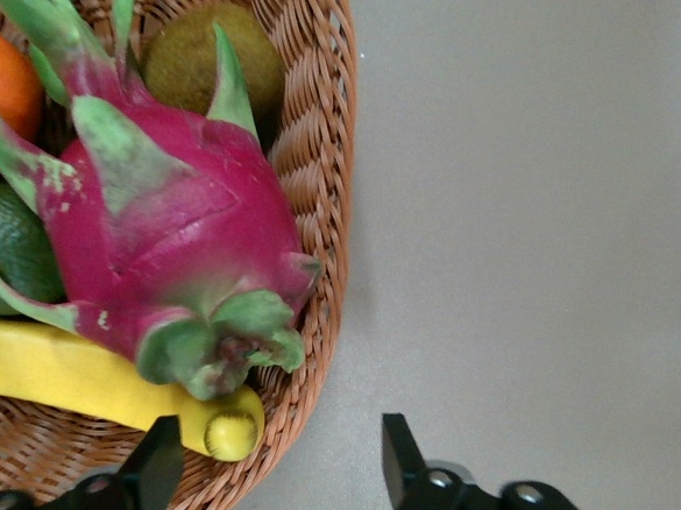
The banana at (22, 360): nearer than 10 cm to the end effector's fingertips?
No.

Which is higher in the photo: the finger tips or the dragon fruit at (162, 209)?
The dragon fruit at (162, 209).

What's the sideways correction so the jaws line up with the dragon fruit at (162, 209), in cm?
left: 3.6

